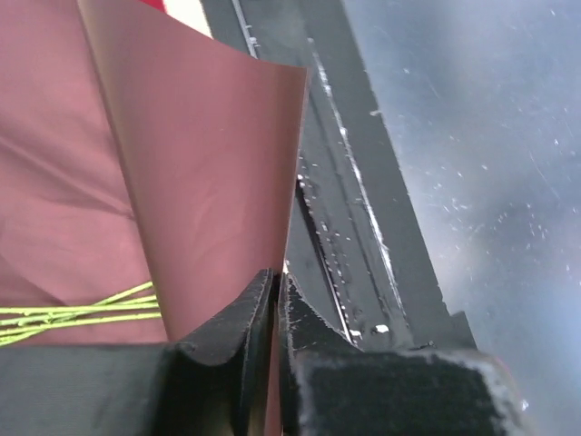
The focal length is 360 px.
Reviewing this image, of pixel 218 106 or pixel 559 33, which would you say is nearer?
pixel 218 106

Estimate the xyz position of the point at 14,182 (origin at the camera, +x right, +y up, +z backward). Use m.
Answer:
(-0.259, 0.036, -0.321)

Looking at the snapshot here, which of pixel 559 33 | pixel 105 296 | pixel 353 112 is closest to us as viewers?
pixel 105 296

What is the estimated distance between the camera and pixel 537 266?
1.317ft

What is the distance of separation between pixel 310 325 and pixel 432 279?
326 mm

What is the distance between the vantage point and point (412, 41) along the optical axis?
40.2 centimetres

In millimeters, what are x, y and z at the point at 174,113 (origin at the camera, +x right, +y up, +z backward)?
(-105, 93, -304)

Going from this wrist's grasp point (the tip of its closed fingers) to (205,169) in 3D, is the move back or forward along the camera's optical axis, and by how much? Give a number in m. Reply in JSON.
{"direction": "forward", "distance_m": 0.152}

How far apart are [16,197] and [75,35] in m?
0.167

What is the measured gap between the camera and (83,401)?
30 millimetres

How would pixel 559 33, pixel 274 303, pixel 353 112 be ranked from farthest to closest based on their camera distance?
pixel 559 33, pixel 353 112, pixel 274 303

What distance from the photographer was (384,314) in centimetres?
36.8

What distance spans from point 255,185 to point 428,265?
0.692ft

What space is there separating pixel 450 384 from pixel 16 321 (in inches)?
14.98

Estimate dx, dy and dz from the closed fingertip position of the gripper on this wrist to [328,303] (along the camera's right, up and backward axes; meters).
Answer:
(0.041, -0.060, -0.212)

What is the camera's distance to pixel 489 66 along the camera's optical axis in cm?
41.5

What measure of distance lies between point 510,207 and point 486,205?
31 millimetres

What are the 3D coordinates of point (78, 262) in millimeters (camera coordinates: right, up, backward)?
(-202, -38, -325)

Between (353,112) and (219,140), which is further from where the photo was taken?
(353,112)

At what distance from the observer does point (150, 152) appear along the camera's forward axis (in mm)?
317

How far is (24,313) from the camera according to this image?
30.7cm

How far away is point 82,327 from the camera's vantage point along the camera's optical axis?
12.58 inches

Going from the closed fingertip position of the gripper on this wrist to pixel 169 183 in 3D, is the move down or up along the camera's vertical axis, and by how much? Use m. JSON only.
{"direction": "up", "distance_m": 0.057}

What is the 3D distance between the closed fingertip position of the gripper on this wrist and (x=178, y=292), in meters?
0.198

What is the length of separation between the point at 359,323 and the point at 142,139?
274 mm

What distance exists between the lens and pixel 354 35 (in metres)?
0.391

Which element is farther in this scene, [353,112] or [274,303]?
[353,112]
